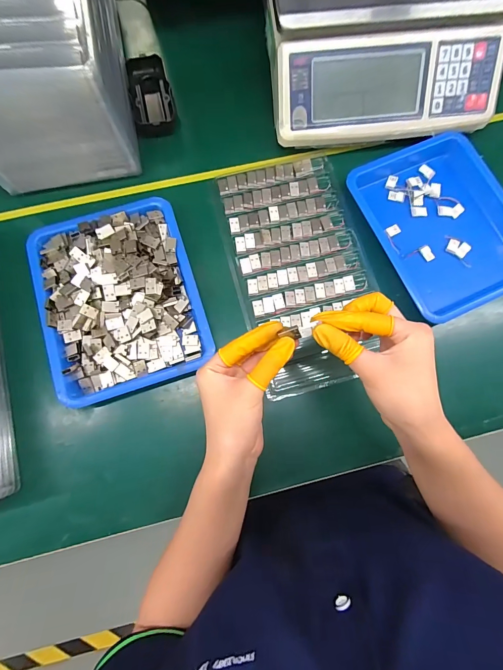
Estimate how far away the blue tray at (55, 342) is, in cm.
37.1
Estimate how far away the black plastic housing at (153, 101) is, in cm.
43.9
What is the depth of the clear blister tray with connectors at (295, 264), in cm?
39.7
